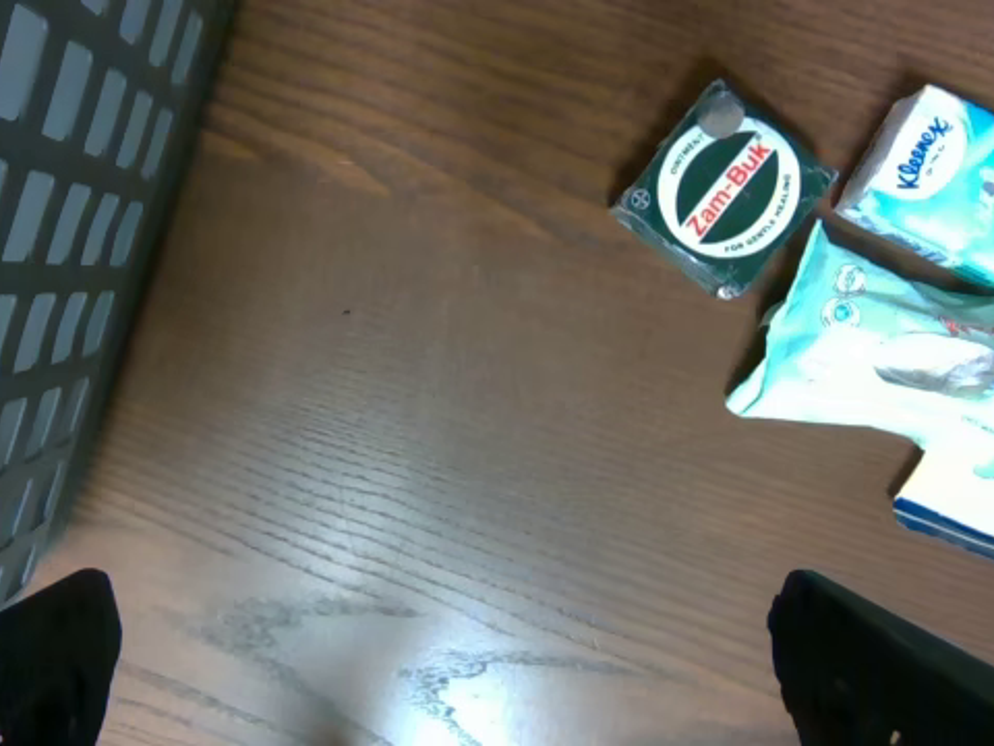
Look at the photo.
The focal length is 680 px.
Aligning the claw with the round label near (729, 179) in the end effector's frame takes 11.6 cm right and 2.5 cm up.
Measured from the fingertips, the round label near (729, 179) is 23.4 cm away.
